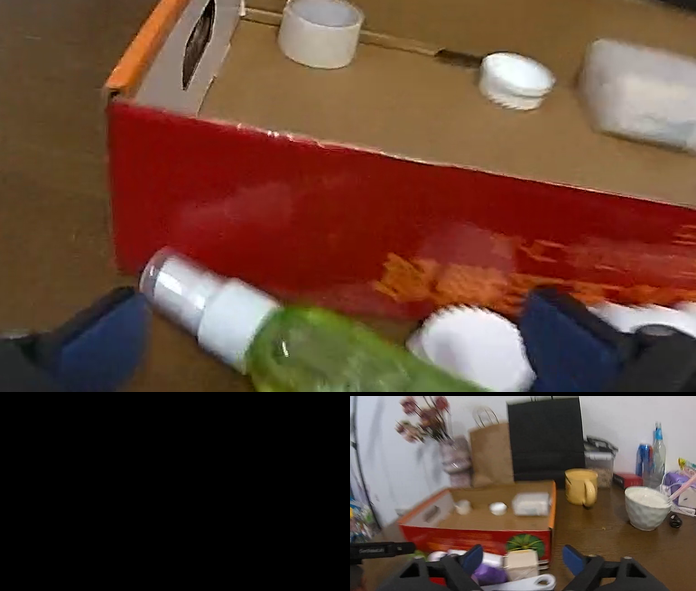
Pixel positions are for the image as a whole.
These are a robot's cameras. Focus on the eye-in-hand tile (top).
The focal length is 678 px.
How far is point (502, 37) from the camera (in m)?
0.41
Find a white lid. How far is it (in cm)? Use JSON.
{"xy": [511, 80], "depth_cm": 37.9}
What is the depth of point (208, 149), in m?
0.19
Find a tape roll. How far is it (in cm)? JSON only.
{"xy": [320, 31], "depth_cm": 36.6}
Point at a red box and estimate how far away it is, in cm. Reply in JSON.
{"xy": [430, 212], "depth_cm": 20.1}
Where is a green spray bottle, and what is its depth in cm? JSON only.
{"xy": [384, 386], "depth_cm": 17.4}
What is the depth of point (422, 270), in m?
0.21
